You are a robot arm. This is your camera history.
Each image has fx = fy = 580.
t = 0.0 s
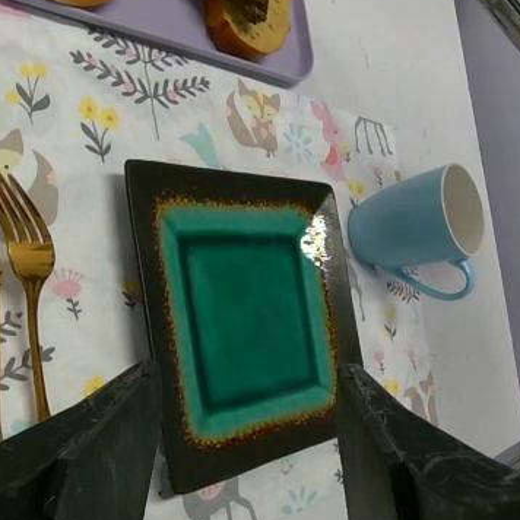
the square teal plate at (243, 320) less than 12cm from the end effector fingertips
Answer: no
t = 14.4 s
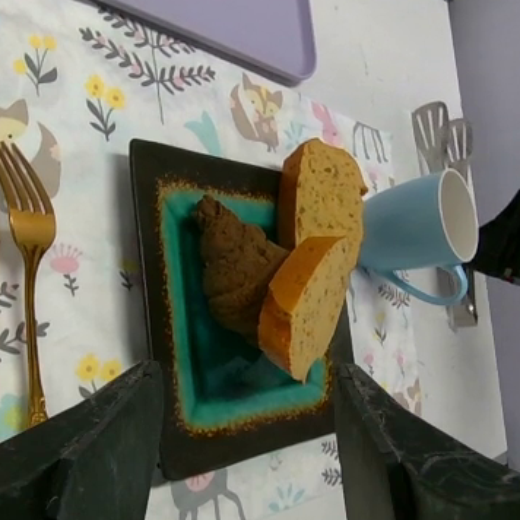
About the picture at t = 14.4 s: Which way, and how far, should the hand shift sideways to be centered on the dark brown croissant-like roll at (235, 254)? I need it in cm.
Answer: left 1.6cm
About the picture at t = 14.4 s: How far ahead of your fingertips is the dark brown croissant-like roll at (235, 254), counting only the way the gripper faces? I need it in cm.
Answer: around 17.9cm
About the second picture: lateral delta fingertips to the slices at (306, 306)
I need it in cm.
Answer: right 2.7cm
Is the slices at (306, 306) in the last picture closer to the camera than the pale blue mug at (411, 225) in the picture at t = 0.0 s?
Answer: yes
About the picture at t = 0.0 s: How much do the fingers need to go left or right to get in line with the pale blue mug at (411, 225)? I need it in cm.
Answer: right 12.6cm
